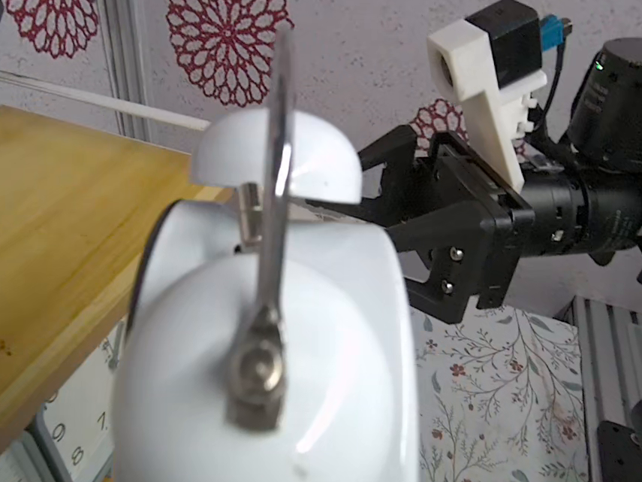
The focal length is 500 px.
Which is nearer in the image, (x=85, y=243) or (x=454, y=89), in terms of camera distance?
(x=85, y=243)

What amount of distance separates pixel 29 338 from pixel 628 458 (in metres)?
0.60

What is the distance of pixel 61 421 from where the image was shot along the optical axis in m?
0.28

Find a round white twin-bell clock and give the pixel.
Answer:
(262,426)

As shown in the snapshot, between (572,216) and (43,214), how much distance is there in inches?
11.17

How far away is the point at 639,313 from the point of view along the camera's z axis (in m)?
0.78

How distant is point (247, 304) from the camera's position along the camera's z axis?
64 millimetres

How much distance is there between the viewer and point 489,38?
9.88 inches

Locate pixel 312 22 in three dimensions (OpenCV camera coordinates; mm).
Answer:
(-15, -281, 698)

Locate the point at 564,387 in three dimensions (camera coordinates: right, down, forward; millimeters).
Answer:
(295, 170, 646)

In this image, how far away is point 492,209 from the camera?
0.26m

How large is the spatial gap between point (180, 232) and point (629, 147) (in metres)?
0.29

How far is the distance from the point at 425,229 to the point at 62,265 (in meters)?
0.18

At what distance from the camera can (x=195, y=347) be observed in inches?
2.41

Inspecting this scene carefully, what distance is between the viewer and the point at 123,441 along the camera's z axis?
0.06 m

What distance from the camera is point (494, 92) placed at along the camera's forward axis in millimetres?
262

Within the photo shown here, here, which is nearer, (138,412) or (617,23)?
(138,412)

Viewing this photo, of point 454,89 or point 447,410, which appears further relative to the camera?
point 447,410
